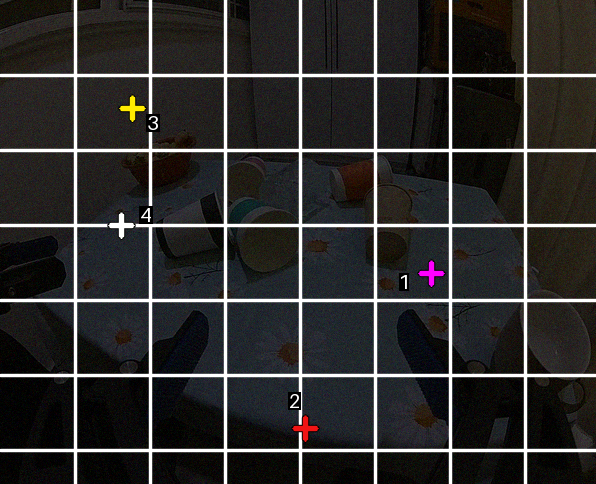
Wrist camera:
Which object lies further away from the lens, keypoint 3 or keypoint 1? Keypoint 3
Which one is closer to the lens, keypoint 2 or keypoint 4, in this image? Keypoint 2
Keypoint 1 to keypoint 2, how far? 0.230 metres
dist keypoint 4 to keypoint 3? 0.595 metres
